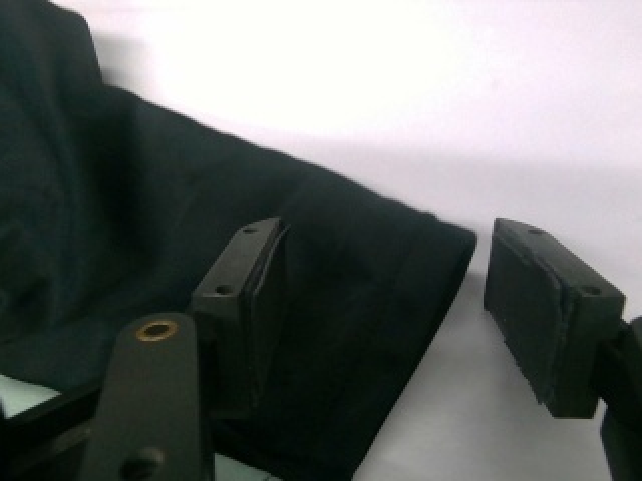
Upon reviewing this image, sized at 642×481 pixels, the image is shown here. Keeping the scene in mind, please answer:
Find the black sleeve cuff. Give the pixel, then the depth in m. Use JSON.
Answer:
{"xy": [350, 261], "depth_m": 0.096}

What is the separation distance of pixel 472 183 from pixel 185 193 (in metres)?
0.082

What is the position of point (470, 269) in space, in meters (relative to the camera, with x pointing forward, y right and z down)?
(0.109, 0.038, 0.007)

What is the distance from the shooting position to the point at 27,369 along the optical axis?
3.68 inches

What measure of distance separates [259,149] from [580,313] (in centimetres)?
9.1

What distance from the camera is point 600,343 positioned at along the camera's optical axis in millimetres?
66

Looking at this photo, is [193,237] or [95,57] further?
[95,57]

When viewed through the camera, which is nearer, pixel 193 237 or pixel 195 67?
pixel 193 237

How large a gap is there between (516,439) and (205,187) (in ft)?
0.330

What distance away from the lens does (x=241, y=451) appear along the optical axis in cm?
8.7

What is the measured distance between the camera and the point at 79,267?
10.7 cm

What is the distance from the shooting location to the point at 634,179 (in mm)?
114

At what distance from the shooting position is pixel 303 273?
0.327 ft

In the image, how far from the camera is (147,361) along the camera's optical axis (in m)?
0.061

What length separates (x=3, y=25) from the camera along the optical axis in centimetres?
15.9

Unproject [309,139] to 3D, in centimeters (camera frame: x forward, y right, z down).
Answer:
(14.4, -0.3, -3.3)

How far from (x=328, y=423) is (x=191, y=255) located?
0.053 meters

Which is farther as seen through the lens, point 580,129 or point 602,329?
point 580,129
